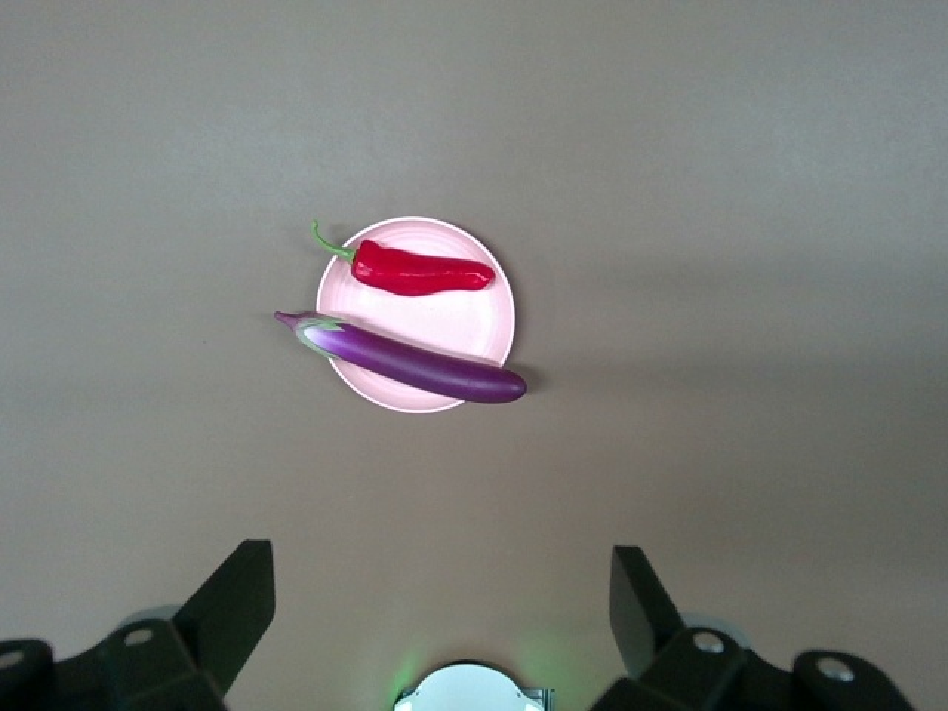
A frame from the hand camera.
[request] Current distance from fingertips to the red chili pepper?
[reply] ~0.410 metres
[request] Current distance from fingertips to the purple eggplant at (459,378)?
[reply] ~0.385 metres
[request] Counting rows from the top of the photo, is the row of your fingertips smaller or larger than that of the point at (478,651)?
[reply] smaller
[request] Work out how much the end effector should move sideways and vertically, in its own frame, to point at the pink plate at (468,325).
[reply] 0.001 metres left, then 0.062 metres up
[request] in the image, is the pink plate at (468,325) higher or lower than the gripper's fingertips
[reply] higher
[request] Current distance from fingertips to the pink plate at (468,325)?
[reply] ~0.435 metres
